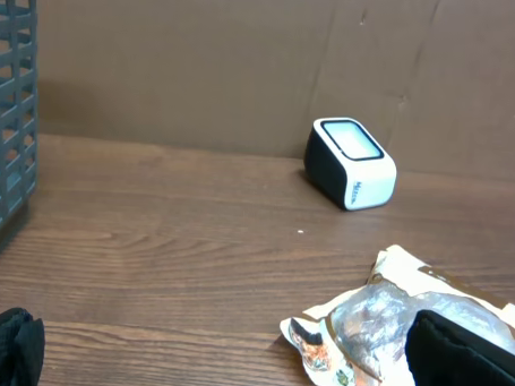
- fingertips to the snack packet at pixel [349, 333], forward component along the approach axis only?
a: 0.076 meters b: 0.139 meters
- b
- In this wrist-cam shot, is the snack packet at pixel [349, 333] on the left or the right side of the fingers?
a: right b: left
- a
- Under 0.23 meters from my fingertips to the rounded white scanner at pixel [351, 171]?
a: No b: Yes
- a
- Up or down in my own frame, to aim at the snack packet at pixel [349, 333]?
a: up b: down
- b
